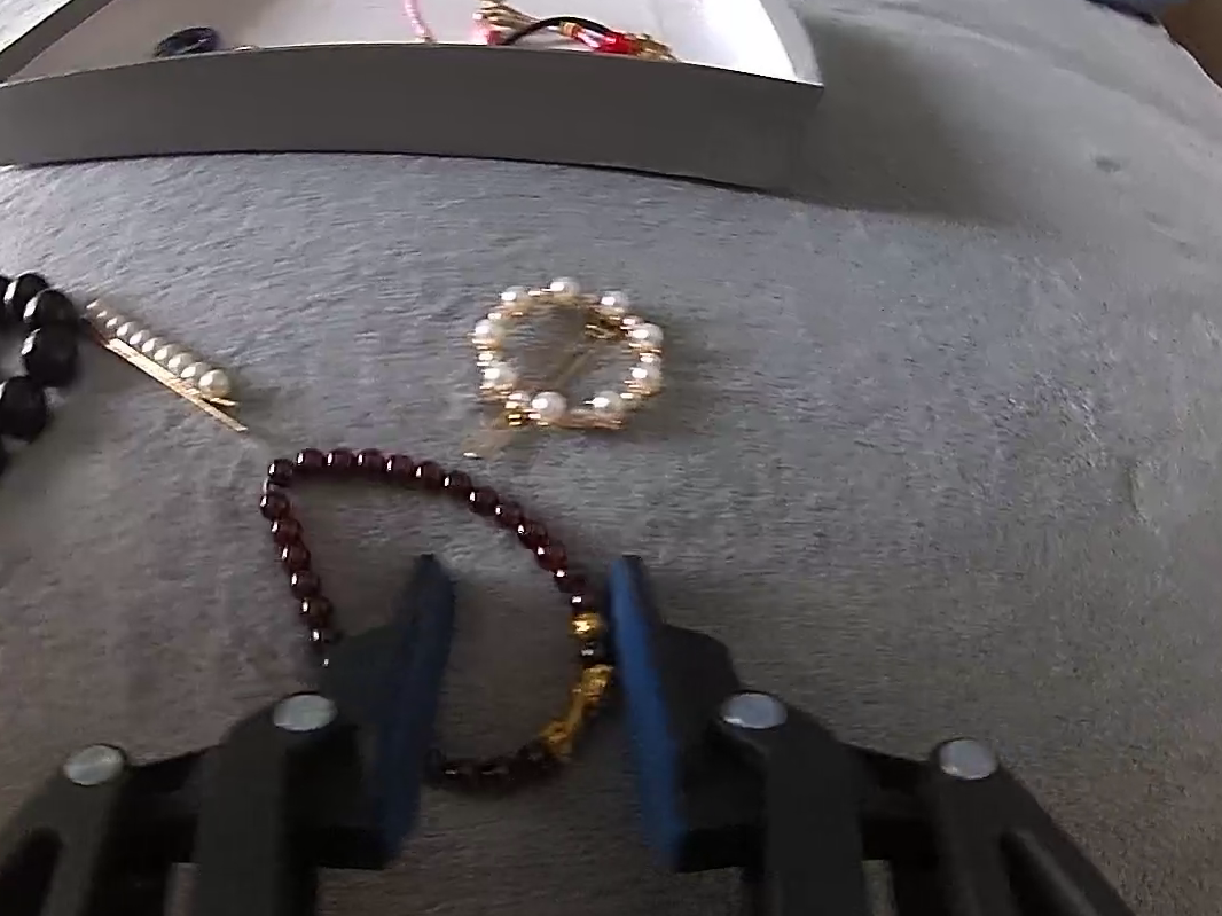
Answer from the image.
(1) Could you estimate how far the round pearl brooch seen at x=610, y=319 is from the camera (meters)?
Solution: 0.155 m
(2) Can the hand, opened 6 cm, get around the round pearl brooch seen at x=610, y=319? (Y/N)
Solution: Y
